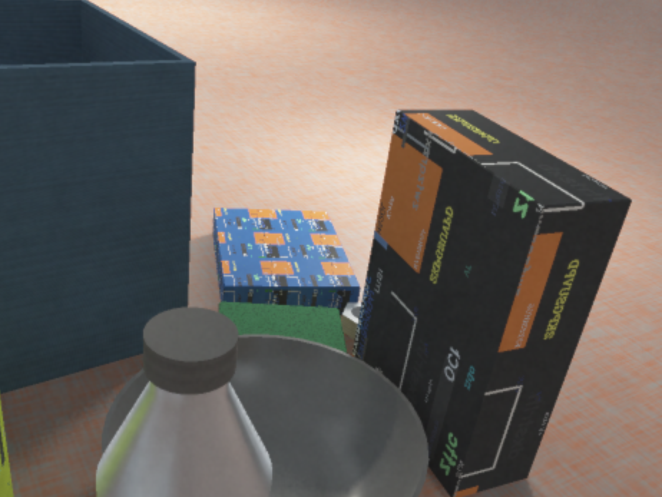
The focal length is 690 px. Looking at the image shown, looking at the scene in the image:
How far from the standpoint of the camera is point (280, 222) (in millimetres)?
692

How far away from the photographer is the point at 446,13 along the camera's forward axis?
2286mm

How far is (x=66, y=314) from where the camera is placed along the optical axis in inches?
18.60

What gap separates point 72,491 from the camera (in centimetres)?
40.4

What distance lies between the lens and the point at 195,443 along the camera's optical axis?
0.724 ft

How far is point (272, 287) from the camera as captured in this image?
1.913ft

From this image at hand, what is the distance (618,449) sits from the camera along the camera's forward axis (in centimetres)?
50.1

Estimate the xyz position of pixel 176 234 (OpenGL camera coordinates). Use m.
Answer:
(-0.111, 0.010, -0.498)

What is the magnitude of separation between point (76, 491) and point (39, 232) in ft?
0.526

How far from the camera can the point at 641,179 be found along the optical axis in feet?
3.453

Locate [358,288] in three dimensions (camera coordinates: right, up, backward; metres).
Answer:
(0.024, -0.035, -0.601)

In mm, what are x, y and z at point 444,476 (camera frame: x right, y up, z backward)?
(74, -147, -442)

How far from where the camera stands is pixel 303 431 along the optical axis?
467 mm
